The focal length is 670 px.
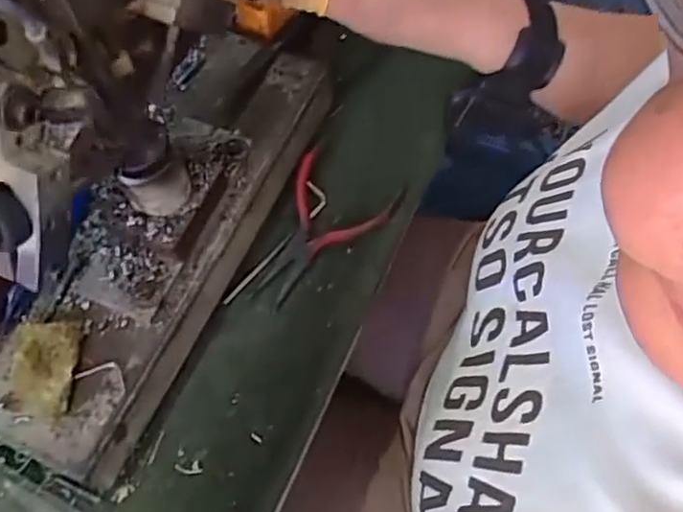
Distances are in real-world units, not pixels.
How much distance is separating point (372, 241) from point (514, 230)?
0.381 ft

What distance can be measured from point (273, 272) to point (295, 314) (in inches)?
1.29

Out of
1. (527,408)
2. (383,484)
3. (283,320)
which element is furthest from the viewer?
(383,484)

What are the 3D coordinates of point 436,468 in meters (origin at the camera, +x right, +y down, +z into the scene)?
(0.047, 0.105, 0.332)

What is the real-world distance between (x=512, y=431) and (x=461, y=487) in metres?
0.036

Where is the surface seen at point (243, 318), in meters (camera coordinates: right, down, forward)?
(-0.063, 0.040, 0.433)

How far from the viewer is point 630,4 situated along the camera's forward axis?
83.0 cm

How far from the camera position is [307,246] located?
0.447 meters

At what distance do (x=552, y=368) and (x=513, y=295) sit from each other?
0.053 metres

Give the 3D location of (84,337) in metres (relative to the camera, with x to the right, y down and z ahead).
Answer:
(-0.144, 0.045, 0.380)

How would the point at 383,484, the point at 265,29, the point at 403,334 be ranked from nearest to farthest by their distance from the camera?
the point at 265,29
the point at 383,484
the point at 403,334

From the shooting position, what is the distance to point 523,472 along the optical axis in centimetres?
28.9

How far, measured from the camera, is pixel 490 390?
33.4 centimetres

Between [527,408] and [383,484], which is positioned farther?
[383,484]

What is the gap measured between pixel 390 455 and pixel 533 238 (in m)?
0.302

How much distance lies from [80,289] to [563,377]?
0.266m

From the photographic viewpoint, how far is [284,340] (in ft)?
1.405

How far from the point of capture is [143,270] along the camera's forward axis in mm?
387

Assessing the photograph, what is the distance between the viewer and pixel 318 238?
0.447 m

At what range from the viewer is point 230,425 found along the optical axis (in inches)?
15.89

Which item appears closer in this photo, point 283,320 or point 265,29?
point 283,320

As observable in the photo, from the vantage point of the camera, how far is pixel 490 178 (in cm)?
66.9

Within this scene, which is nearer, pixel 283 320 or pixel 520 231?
pixel 520 231
